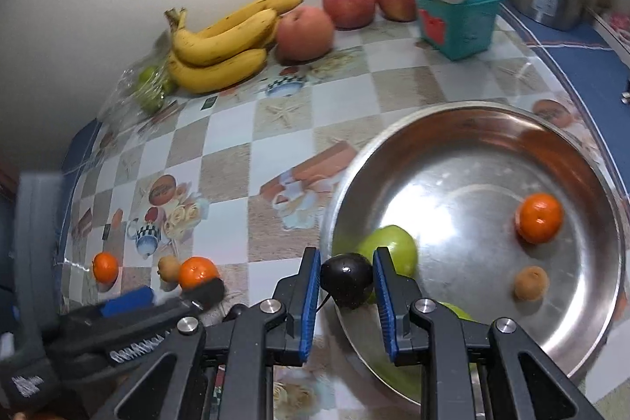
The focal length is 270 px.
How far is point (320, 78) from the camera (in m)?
0.287
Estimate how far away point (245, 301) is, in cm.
19.8
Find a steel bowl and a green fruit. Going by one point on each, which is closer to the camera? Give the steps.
Steel bowl: at (448, 174), depth ≈ 20.7 cm
Green fruit: at (394, 238), depth ≈ 16.4 cm
Depths: 16.4 < 20.7
Closer: green fruit
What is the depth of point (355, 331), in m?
0.150
